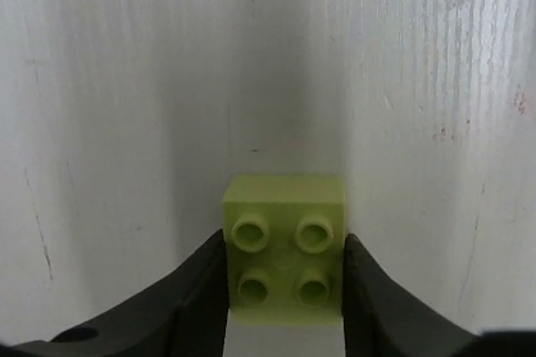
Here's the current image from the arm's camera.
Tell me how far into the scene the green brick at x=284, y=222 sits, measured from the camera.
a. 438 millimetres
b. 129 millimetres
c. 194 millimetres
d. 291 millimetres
b
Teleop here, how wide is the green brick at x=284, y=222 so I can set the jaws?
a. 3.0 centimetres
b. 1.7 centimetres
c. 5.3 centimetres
a
